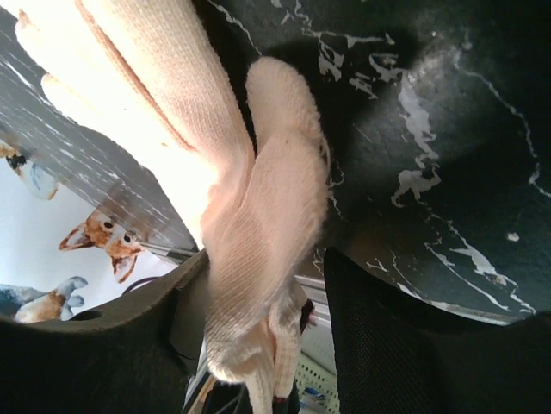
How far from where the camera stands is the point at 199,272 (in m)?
0.113

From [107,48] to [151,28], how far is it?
22 millimetres

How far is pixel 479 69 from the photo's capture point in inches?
2.38

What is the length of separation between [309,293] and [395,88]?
0.738 feet

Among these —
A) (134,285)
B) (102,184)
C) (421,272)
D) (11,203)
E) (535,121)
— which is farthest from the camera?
(134,285)

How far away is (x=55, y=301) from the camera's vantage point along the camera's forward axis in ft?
2.131

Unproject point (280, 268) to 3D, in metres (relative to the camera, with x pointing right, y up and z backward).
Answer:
(0.001, -0.017, -0.100)

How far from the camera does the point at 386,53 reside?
0.068 m

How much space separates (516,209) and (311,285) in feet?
0.590

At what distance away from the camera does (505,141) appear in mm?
69

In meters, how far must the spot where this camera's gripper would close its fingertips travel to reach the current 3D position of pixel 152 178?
0.134

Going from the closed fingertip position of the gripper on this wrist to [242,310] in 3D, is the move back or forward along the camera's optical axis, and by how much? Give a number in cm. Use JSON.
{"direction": "back", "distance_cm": 4.0}

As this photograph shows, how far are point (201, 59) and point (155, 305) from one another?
6.3 cm

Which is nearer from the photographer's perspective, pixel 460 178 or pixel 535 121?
pixel 535 121

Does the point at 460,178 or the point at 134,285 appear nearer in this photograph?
the point at 460,178

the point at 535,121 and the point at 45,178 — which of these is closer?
the point at 535,121

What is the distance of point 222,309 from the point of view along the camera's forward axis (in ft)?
0.365

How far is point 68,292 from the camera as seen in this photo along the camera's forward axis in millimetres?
662

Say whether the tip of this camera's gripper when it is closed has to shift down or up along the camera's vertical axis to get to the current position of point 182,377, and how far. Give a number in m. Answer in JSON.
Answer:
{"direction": "down", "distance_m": 0.027}

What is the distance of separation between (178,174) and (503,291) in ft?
0.436

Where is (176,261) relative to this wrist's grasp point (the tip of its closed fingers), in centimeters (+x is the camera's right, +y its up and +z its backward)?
(-15.5, -6.2, -38.8)

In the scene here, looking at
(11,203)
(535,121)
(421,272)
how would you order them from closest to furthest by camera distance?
(535,121) < (421,272) < (11,203)

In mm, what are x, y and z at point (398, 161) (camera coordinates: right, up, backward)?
(33, 13, -92)

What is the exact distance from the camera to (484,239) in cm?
9.9

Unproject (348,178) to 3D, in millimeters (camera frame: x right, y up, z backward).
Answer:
(24, 11, -111)

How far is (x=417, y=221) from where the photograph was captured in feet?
0.361

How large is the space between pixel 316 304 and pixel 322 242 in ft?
0.460
